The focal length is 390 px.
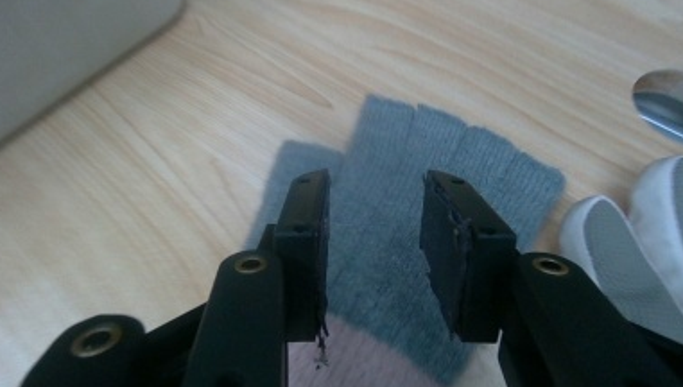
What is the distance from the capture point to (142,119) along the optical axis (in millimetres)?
189

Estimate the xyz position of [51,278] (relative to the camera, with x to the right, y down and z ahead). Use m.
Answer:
(-0.115, 0.034, 0.153)

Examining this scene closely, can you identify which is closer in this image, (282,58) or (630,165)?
(630,165)

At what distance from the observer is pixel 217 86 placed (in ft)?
0.652

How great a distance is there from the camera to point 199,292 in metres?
0.151

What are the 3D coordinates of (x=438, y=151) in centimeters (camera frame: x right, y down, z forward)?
(4.2, -1.8, 16.8)

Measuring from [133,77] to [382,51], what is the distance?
133 mm

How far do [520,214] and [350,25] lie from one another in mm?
139

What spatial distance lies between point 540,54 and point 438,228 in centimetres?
16.4

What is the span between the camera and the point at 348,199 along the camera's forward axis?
158mm

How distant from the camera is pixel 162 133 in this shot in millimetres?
185

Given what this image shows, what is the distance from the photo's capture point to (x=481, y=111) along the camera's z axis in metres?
0.190

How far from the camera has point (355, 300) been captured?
0.462ft

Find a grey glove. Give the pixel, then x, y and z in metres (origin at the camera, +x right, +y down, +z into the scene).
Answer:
[459,163], at (0.050, -0.013, 0.165)

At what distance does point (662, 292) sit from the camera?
0.405ft

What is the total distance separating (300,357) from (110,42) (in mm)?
178

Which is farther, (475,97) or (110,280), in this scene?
(475,97)
